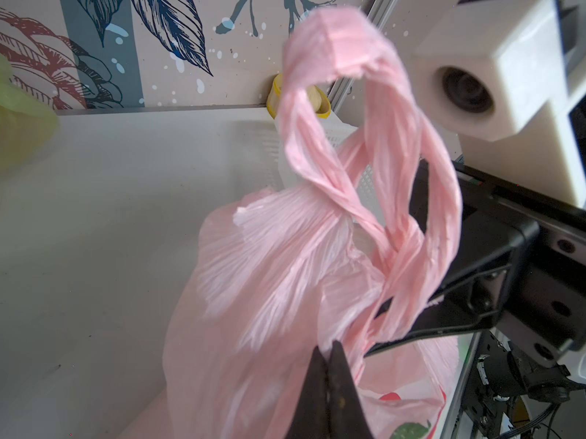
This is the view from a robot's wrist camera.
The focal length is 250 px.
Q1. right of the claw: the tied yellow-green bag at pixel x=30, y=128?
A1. No

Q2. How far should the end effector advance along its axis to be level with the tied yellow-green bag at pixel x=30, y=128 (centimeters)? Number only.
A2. 19.1

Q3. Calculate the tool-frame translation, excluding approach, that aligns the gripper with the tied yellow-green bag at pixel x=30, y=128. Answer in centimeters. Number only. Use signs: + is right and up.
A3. [-29.0, 4.9]

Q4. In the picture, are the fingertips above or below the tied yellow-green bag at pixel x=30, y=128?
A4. Below

